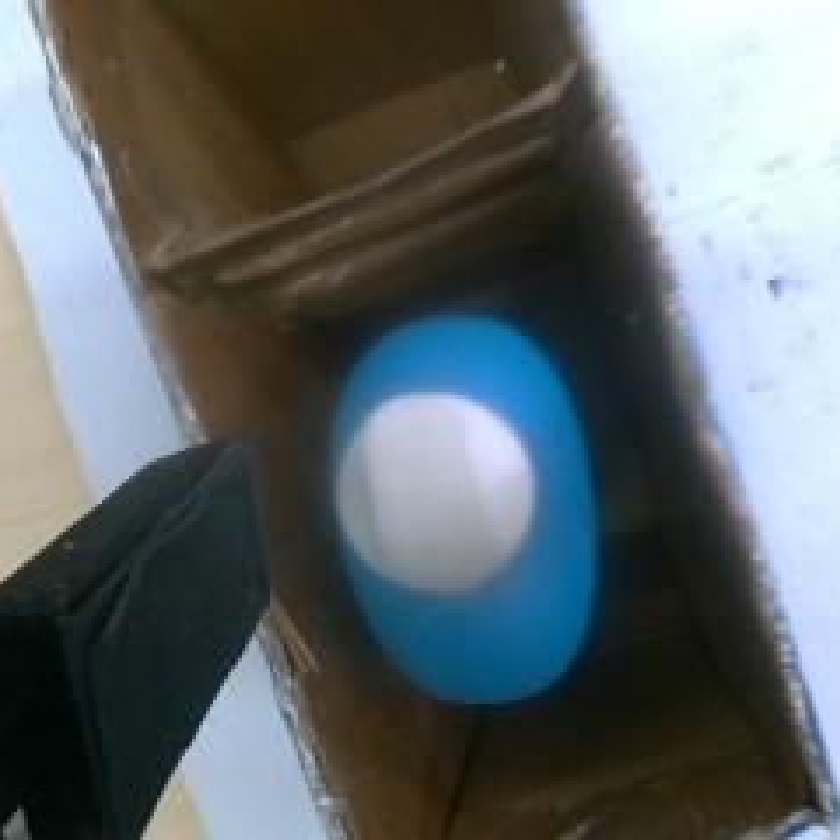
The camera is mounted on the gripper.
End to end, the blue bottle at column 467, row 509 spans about 79 millimeters.
